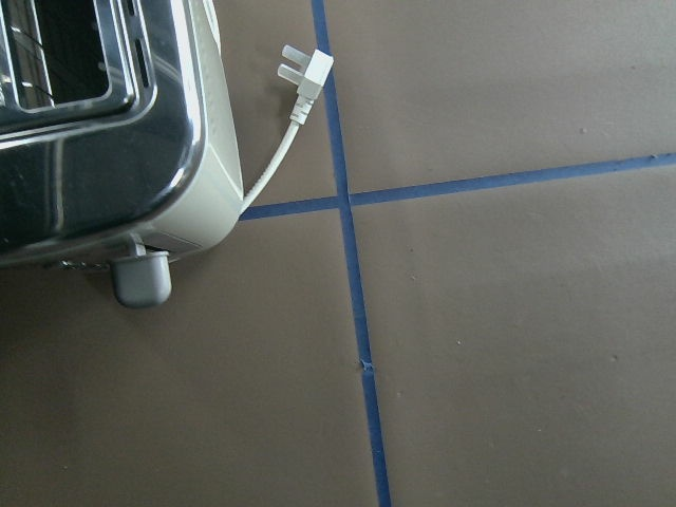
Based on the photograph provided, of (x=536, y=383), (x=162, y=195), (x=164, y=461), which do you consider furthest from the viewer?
(x=536, y=383)

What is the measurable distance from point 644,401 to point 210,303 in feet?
1.197

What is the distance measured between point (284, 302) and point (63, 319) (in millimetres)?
167

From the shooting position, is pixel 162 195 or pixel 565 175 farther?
pixel 565 175

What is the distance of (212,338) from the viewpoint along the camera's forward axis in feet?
1.251

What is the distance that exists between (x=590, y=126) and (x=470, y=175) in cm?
11.2

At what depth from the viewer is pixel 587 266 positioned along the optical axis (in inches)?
16.02

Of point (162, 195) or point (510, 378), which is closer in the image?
point (162, 195)

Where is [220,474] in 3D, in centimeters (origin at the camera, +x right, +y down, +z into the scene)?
(-9.1, 16.8, 37.9)

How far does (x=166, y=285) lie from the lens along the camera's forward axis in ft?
0.799

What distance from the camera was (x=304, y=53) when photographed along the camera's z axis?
0.393 metres

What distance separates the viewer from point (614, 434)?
0.404 m

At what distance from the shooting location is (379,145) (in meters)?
0.396

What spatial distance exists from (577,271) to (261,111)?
11.36 inches

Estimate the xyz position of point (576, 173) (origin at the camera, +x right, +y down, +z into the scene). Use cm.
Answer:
(19.8, -6.9, 40.9)

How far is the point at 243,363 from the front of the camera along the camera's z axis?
38.3cm

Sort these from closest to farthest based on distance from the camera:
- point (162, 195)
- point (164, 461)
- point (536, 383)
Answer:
1. point (162, 195)
2. point (164, 461)
3. point (536, 383)

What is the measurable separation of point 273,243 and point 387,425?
17.0 centimetres

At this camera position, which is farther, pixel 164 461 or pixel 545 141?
pixel 545 141

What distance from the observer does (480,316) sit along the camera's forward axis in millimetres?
398

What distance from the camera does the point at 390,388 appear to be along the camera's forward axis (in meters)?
0.391

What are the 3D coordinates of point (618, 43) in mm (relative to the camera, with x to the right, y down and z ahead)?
(237, -180, 415)

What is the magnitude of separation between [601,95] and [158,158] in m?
0.376
